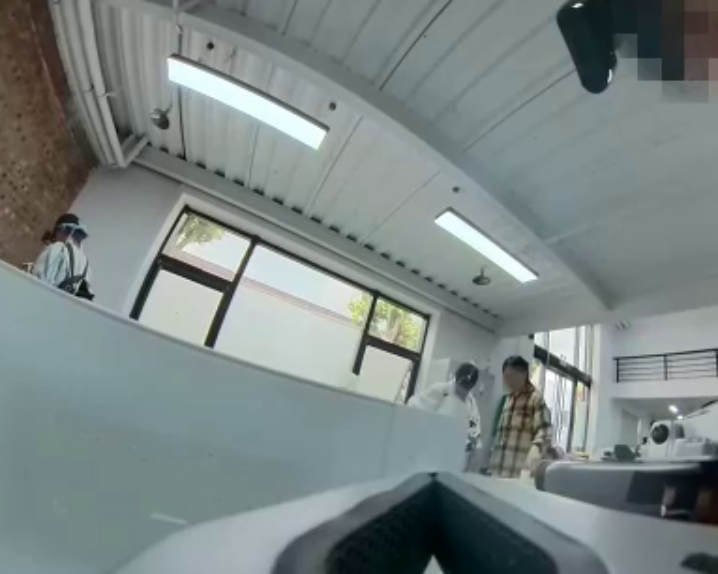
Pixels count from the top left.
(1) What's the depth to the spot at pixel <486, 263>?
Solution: 311.5 centimeters
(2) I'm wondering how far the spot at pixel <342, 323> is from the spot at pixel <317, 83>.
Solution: 261.3 centimeters
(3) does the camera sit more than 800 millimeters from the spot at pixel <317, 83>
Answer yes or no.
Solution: Yes
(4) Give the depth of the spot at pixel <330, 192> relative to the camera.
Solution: 288.9 centimeters
